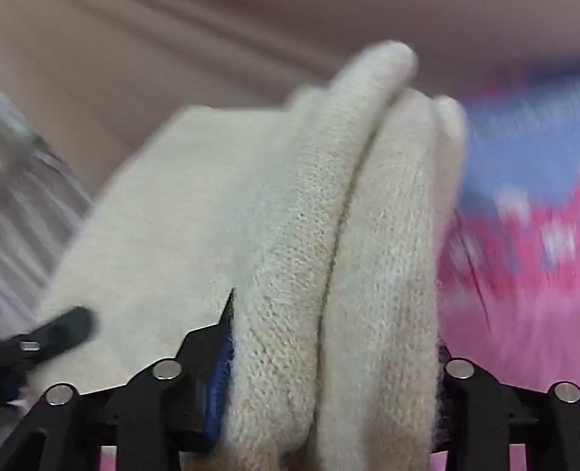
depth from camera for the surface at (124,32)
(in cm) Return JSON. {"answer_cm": 45.8}
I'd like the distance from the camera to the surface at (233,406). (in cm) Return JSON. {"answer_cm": 7.7}
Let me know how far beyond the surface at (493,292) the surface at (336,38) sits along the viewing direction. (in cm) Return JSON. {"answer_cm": 14.5}
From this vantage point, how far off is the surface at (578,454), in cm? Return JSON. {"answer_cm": 4.4}
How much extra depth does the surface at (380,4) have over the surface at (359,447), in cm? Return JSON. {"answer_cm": 27.3}
